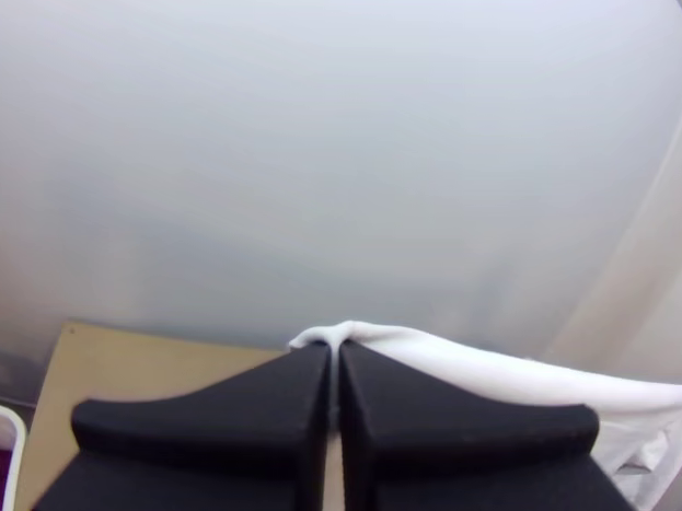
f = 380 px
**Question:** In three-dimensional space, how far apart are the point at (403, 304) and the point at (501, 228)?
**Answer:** 28.5 cm.

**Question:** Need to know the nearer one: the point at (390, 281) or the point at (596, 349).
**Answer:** The point at (390, 281).

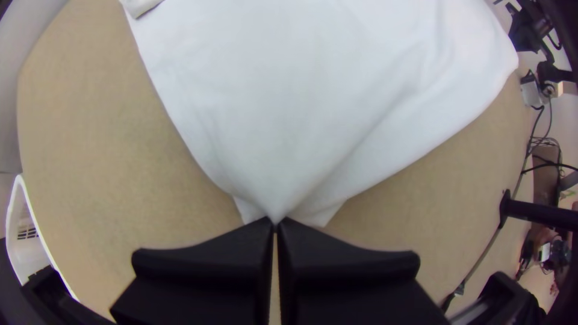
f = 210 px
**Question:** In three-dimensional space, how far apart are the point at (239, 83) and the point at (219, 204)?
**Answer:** 9.2 cm.

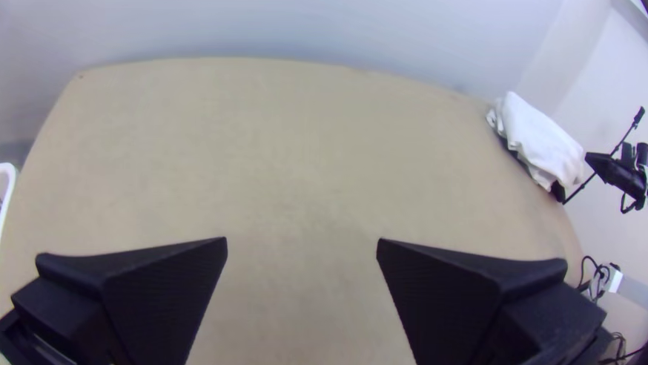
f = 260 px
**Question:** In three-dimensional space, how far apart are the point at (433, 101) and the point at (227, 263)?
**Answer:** 55.4 cm.

